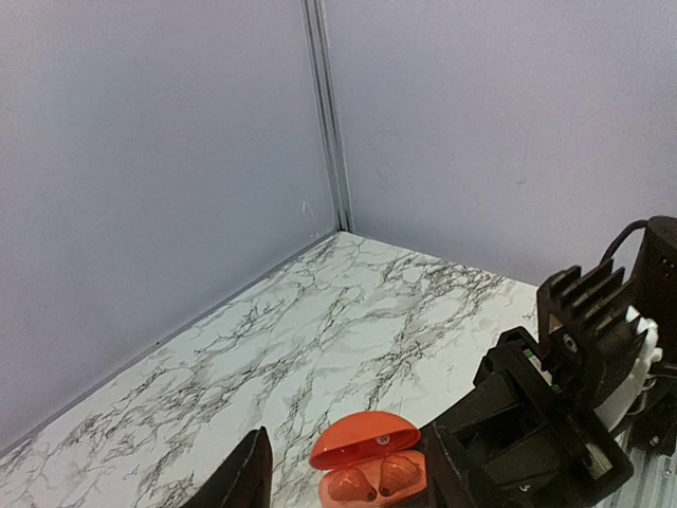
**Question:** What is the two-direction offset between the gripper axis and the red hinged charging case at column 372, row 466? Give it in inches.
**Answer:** 0.4 inches right and 1.8 inches down

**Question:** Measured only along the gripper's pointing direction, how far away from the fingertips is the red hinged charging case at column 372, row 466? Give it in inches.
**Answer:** 0.9 inches

